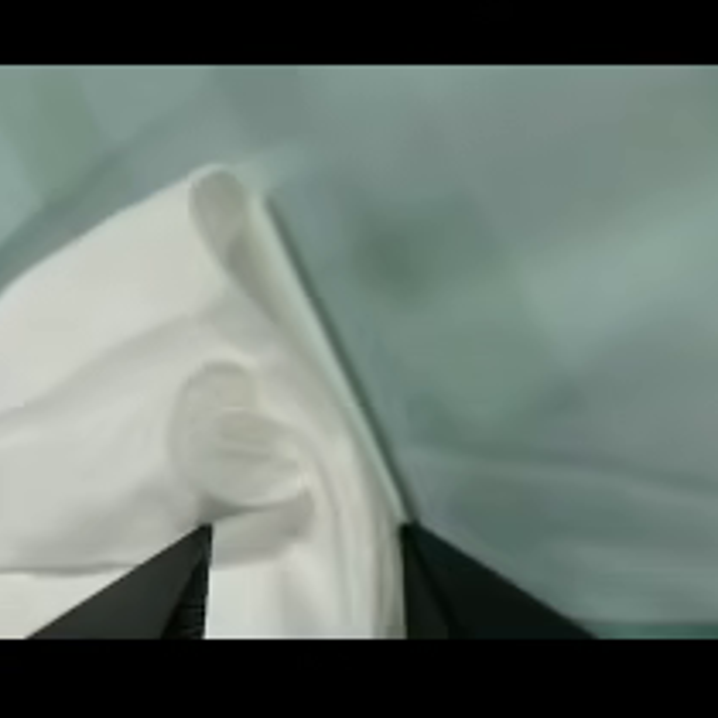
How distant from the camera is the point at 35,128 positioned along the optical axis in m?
0.242

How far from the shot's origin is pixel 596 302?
6.38 inches

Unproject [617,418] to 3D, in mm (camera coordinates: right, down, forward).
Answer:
(54, 13, 169)

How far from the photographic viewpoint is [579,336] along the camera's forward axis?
16.7cm

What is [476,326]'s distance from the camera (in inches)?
7.11

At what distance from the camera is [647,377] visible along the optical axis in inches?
6.38

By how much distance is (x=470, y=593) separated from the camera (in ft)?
0.498

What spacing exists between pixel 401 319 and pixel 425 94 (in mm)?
52

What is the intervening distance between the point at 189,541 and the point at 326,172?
92mm

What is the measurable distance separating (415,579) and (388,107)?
104 mm

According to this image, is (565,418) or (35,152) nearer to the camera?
(565,418)

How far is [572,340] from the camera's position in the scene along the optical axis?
16.8cm

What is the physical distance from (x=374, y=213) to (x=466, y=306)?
0.100ft

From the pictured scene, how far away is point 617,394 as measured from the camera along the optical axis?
0.167 m

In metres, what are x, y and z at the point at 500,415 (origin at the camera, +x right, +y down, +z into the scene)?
(0.033, 0.013, 0.186)

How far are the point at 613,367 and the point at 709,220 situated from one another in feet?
0.114

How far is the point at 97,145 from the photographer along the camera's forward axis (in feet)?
0.751

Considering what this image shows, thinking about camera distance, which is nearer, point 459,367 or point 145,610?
point 145,610

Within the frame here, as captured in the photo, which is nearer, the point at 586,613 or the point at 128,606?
the point at 128,606

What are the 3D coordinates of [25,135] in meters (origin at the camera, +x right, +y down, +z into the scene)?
(-0.106, -0.071, 0.246)

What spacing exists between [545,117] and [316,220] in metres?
0.063
